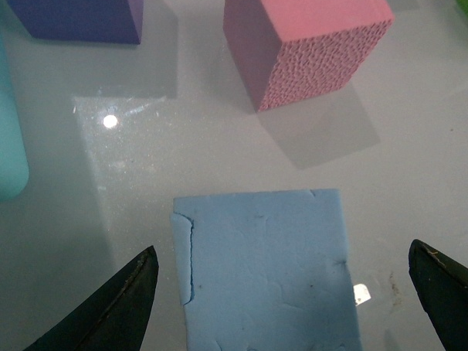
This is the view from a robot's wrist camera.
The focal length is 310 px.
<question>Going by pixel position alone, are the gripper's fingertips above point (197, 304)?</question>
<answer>yes</answer>
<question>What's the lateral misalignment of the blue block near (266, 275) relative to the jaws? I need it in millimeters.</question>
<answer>left: 3</answer>
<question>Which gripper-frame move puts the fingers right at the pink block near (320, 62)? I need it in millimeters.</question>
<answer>right: 28, then up: 43, then forward: 83</answer>
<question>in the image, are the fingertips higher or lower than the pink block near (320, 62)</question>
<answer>lower</answer>
